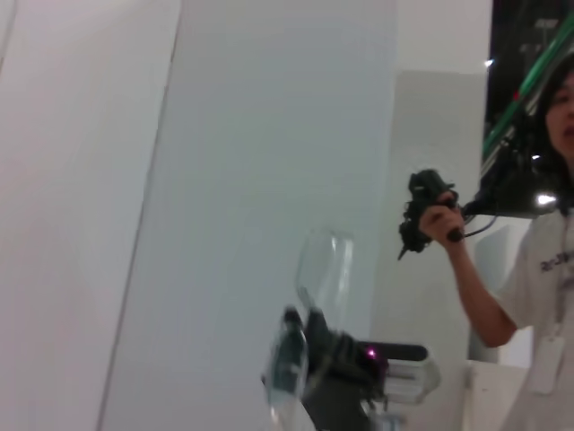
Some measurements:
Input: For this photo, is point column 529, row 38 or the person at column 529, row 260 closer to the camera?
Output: The person at column 529, row 260.
